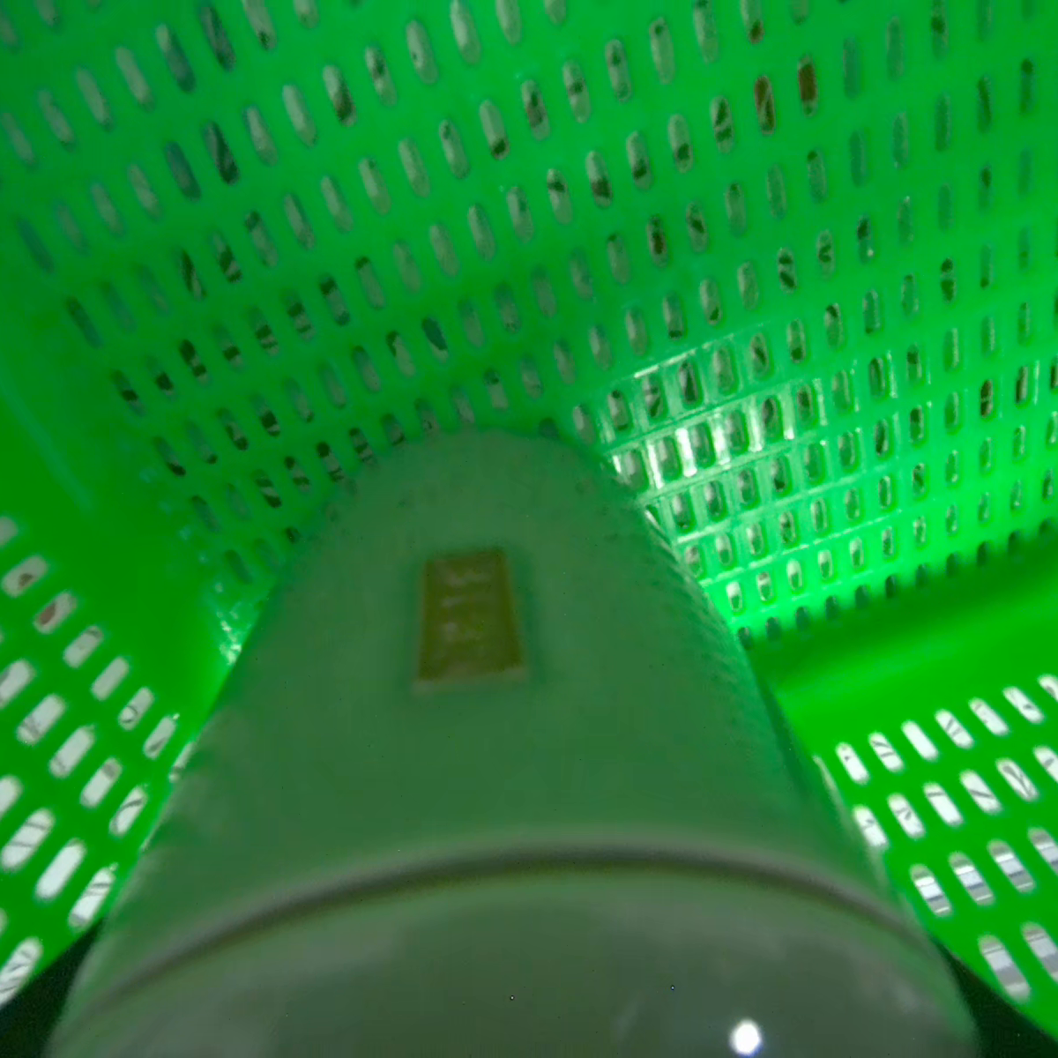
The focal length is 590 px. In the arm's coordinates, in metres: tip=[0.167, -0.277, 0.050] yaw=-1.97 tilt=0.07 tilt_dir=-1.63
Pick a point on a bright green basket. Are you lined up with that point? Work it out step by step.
Bright green basket: pixel (945, 280)
Spot straight below the gripper: (513, 686)
Error right in the image: about 0.075 m
Error up in the image: about 0.078 m
Image right, in the arm's axes = (cos(yaw), sin(yaw)) = (cos(-1.97), sin(-1.97)) = (-0.389, -0.921)
Image up, in the arm's axes = (-sin(yaw), cos(yaw)) = (0.921, -0.389)
Move = error right * image right + error up * image up = 0.075 * (-0.389, -0.921) + 0.078 * (0.921, -0.389) = (0.043, -0.099) m
Goal = tip + move = (0.167, -0.277) + (0.043, -0.099) = (0.210, -0.376) m
Distance to move = sqrt(0.043^2 + (-0.099)^2) = 0.108 m
Lined up (within 0.02 m)? 0.108 >= 0.02, so no
